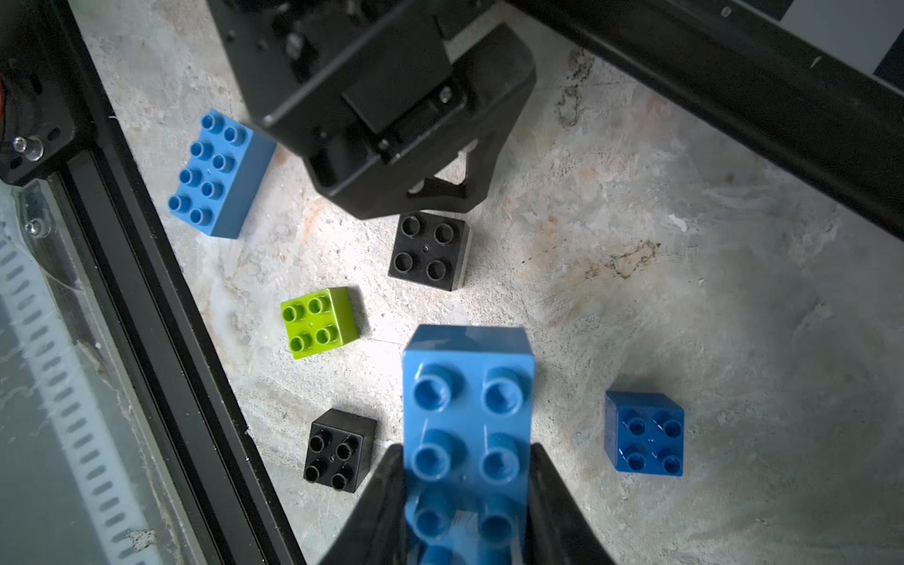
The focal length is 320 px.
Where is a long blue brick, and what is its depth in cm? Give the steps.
Location: (466, 367)
Edge pixels: (404, 445), (529, 445)
Span in the image = 529 − 404 = 125 px
Real span ≈ 2.9 cm
Depth = focal length × real span ÷ span in the image = 320 × 2.9 ÷ 125 = 7.4 cm
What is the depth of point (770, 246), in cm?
16.3
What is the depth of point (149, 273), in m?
0.209
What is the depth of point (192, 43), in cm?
19.7
